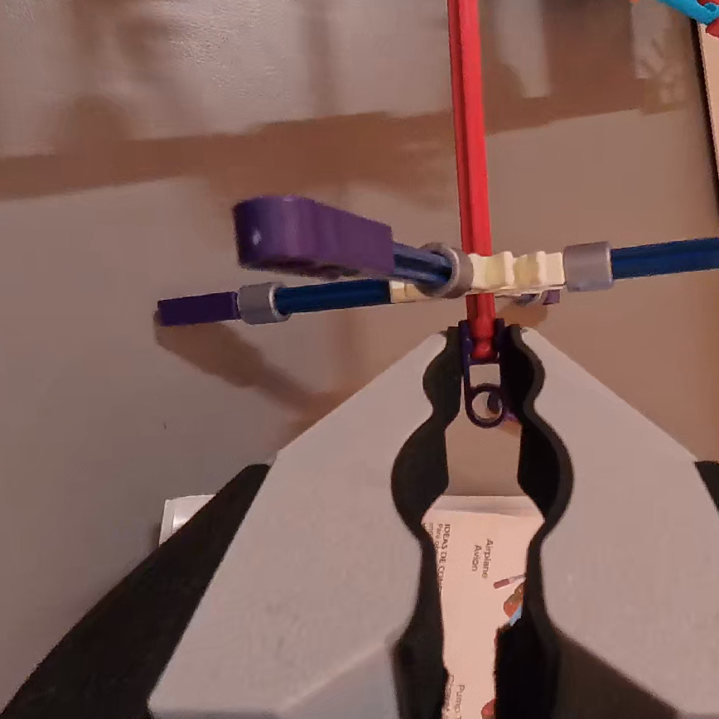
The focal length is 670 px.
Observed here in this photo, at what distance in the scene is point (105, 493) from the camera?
17.4cm

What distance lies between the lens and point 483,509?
20.3 centimetres

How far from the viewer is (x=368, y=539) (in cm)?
8.2

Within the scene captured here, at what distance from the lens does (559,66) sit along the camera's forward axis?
0.702 ft

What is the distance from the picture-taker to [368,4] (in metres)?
0.194

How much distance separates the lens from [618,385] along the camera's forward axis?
0.224m

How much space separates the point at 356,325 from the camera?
194 mm
